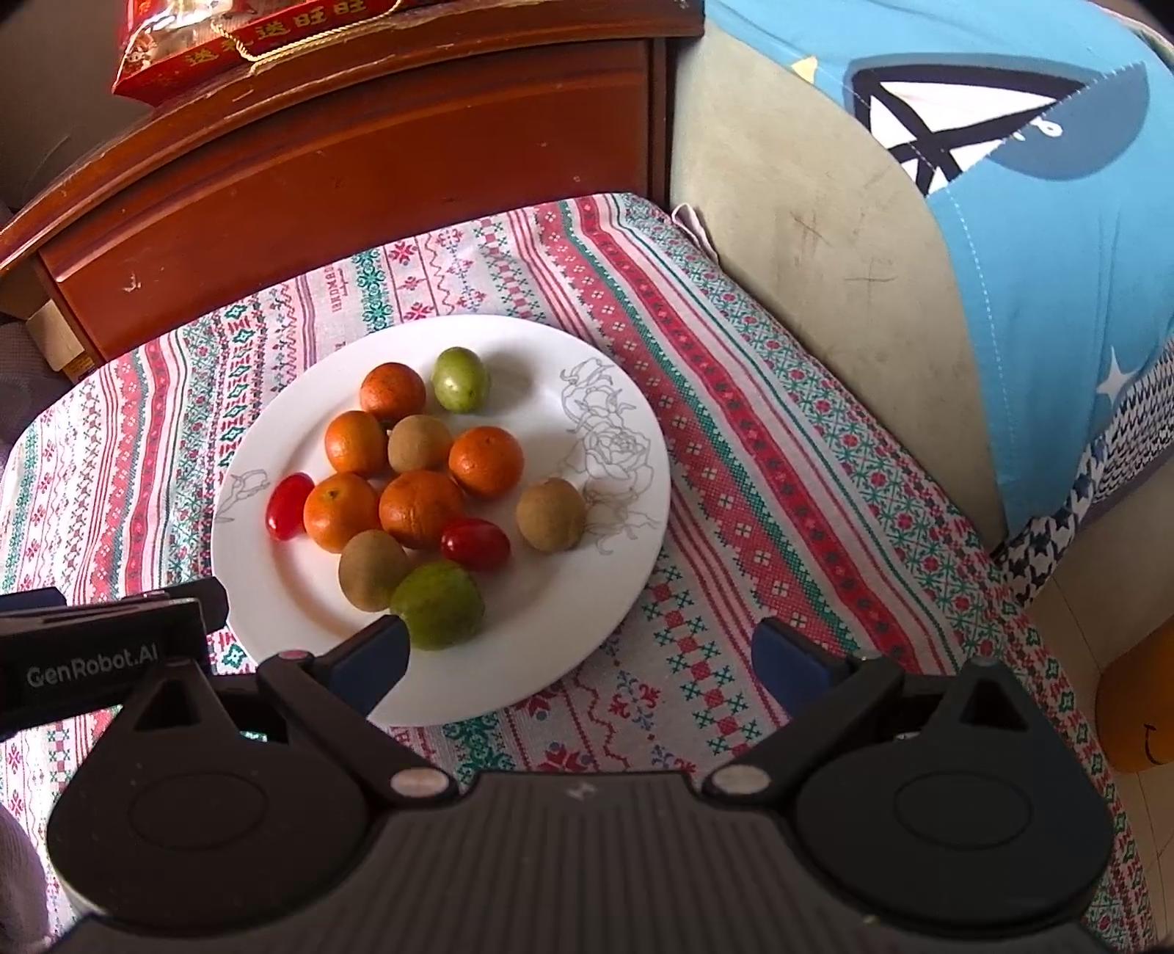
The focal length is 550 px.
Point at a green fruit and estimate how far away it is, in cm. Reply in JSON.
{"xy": [438, 601], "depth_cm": 17.3}
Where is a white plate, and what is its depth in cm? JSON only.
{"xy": [585, 425], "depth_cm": 23.9}
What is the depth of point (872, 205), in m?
0.193
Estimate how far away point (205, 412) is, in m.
0.272
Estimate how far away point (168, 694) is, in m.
0.065
